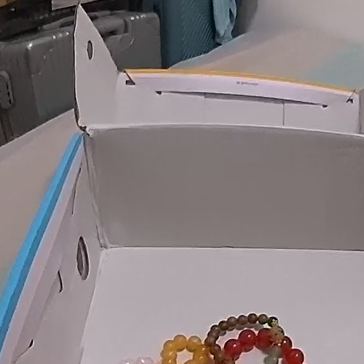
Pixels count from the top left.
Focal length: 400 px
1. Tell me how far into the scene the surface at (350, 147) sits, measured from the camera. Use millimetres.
314 mm.
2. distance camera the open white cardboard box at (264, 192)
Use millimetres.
335 mm.
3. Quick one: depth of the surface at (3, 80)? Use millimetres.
763 mm.
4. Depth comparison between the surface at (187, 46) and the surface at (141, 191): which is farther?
The surface at (187, 46).
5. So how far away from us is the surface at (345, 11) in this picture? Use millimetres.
1207 mm.
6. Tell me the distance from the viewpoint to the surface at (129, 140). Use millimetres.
310 mm.
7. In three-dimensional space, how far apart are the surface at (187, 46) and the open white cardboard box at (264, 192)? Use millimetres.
892 mm.
